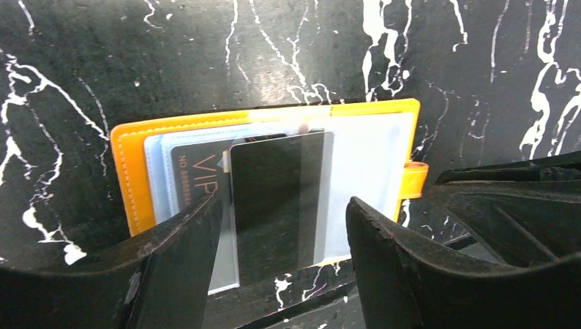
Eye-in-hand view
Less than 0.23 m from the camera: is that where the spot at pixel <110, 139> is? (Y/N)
Y
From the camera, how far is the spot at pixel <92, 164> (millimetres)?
132 mm or so.
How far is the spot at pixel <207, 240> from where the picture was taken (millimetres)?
That's 123 mm.
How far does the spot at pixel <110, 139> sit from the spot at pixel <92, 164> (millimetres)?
About 15 mm.
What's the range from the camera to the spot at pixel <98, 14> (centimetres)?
Its depth is about 11.2 cm.
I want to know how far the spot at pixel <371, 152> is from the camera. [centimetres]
18.1 cm.
